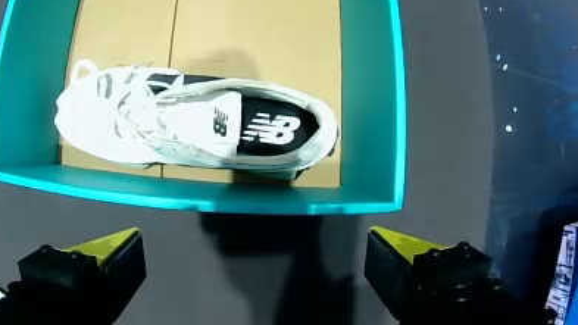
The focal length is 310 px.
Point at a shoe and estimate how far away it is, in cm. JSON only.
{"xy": [133, 115], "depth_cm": 27.2}
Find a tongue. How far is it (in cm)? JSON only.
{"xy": [205, 122], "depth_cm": 26.2}
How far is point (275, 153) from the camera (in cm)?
31.2
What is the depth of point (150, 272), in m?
0.338
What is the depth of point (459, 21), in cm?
40.9
